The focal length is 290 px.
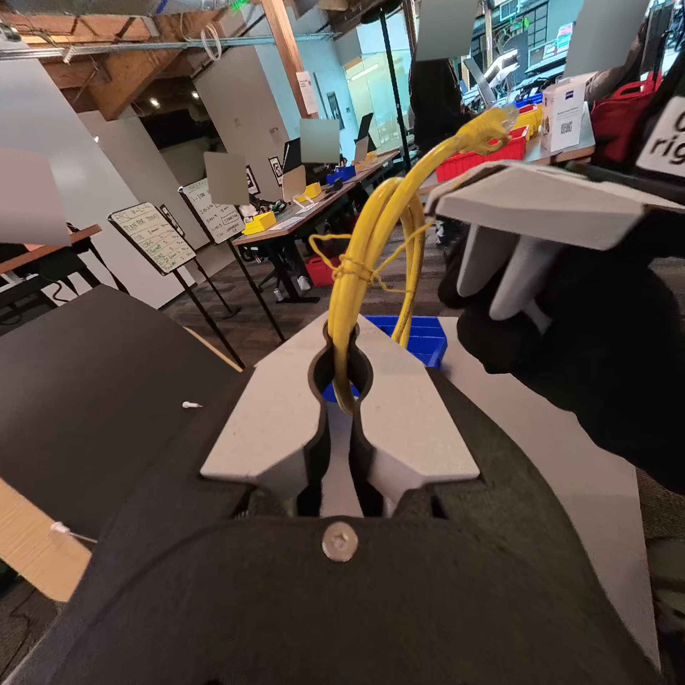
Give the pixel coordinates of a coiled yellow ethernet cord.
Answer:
[374, 222]

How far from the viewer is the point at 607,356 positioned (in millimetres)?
160

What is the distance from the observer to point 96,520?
0.36 metres

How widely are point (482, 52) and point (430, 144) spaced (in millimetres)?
4501

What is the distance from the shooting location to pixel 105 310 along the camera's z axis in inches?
20.93

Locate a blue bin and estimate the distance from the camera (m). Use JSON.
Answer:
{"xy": [422, 341], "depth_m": 0.669}

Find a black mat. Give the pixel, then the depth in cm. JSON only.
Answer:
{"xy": [93, 370], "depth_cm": 45.3}

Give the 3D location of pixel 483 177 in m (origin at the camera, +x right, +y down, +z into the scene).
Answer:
(0.046, -0.054, 0.094)

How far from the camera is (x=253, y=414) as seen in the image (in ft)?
0.26

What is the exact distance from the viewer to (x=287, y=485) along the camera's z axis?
0.224 feet

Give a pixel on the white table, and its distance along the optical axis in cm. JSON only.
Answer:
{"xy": [556, 463], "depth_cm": 42.1}

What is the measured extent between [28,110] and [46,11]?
142.7 centimetres

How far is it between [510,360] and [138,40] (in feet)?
20.76

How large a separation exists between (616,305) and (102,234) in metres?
4.95

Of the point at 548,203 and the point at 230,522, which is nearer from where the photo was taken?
the point at 230,522

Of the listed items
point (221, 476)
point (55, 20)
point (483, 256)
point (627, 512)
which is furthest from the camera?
point (55, 20)

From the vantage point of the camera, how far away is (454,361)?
2.102 feet

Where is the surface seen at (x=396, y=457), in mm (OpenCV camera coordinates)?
(13, 27, 67)

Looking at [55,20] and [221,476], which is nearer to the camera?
[221,476]

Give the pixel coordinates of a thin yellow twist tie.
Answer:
(353, 269)

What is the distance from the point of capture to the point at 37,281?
1.22 meters

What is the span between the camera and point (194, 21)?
388.7 centimetres
